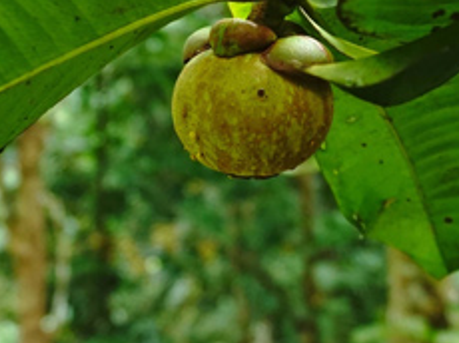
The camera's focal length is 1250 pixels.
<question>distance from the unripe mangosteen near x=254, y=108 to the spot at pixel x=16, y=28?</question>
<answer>About 9.0 cm, straight-line.</answer>
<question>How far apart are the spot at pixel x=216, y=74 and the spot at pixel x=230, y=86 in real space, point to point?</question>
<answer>Straight line: 0.8 cm.</answer>
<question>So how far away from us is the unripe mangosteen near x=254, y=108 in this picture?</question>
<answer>That's 45.1 cm.</answer>
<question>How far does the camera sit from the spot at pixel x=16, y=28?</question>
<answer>About 45.1 cm.</answer>
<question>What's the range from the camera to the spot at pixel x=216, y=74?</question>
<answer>It's roughly 45.9 cm from the lens.</answer>
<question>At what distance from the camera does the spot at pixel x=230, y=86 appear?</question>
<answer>Approximately 45.5 cm.</answer>
